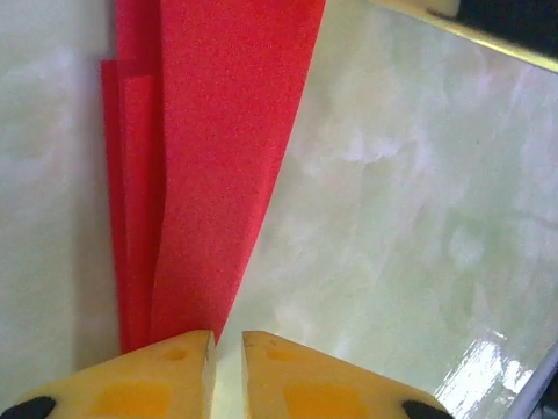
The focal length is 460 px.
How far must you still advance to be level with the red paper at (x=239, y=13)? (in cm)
I'd say 1.6 cm.
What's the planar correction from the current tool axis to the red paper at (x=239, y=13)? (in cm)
Go 0.2 cm to the right and 5.9 cm up.
